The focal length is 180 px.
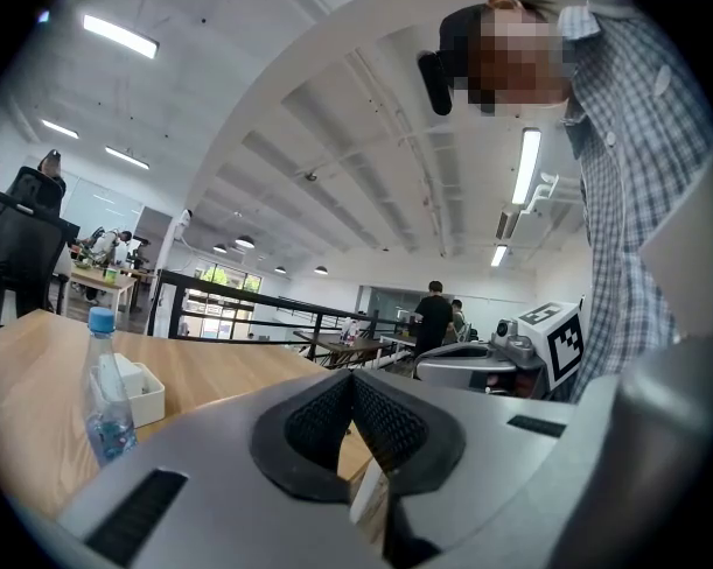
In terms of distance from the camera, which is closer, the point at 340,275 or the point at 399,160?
the point at 399,160

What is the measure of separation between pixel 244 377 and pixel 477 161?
10.776 ft

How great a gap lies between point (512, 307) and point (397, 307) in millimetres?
3474

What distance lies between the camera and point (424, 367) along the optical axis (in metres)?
0.168

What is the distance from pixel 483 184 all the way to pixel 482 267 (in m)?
3.069

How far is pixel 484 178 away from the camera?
217.1cm

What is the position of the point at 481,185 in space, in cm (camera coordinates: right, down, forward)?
(205.8, -160.8, 233.5)

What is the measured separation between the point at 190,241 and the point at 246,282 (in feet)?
8.419

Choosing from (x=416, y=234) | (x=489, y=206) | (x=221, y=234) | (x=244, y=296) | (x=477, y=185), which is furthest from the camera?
(x=221, y=234)

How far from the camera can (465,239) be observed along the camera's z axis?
4.163m

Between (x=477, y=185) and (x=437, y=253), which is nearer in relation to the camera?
(x=477, y=185)

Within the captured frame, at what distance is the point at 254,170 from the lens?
10.594 ft

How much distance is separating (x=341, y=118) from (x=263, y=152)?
175.2cm

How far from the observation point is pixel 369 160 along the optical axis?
261.5 cm

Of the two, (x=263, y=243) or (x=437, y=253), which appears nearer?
(x=437, y=253)

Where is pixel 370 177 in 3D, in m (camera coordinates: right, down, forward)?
(0.275, -2.022, 3.033)

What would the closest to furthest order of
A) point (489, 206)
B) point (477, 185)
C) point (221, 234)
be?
point (477, 185)
point (489, 206)
point (221, 234)

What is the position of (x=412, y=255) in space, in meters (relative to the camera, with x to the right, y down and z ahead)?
(1.814, -0.924, 5.543)

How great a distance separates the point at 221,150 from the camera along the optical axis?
1101 millimetres

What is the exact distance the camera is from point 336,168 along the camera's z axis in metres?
2.918

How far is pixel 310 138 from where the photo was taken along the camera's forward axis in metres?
2.335

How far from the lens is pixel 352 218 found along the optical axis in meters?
4.863

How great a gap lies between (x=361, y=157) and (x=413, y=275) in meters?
3.774
